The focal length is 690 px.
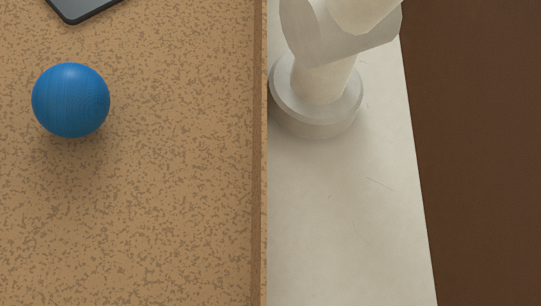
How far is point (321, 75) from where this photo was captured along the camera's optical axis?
603 millimetres

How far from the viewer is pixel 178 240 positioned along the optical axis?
592mm

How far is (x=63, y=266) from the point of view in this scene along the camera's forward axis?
0.567 m

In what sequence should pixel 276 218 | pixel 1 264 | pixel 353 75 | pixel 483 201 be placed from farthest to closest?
pixel 483 201 > pixel 353 75 > pixel 276 218 > pixel 1 264

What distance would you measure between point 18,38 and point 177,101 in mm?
167

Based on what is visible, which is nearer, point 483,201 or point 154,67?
point 154,67

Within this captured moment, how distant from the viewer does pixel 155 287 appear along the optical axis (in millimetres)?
569

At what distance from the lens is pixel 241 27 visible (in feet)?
2.349

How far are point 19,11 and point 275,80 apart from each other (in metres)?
0.267

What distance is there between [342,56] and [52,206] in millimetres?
276

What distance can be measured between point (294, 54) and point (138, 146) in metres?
0.166

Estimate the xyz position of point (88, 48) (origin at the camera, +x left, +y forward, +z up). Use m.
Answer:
(0.178, 0.677, 0.102)

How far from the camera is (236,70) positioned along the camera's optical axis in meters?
0.688

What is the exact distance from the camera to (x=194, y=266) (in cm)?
58.2

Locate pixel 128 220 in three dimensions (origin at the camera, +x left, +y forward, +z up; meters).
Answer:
(0.122, 0.595, -0.058)

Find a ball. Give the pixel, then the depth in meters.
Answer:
(70, 100), 0.575 meters

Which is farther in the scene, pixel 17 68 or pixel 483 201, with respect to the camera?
pixel 483 201

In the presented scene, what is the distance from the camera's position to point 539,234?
3.226 ft
